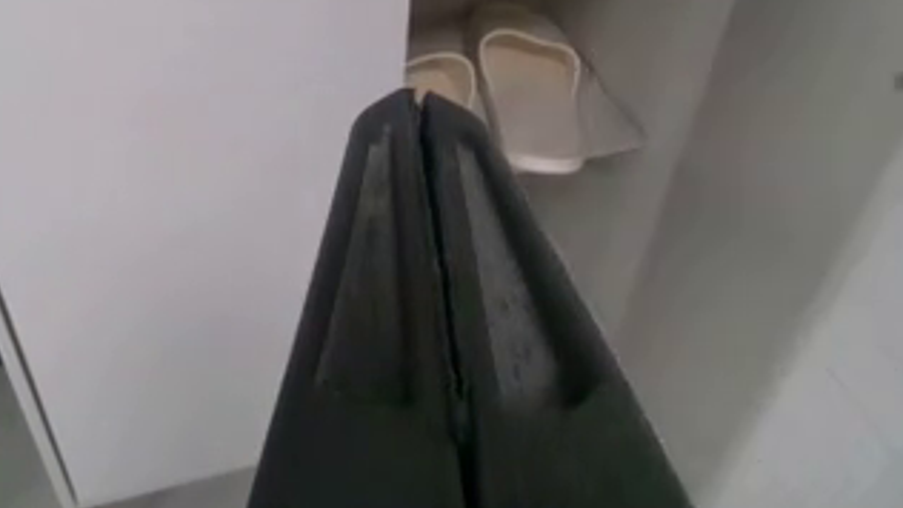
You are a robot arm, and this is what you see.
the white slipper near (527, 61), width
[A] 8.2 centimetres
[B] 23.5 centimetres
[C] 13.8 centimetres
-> [A]
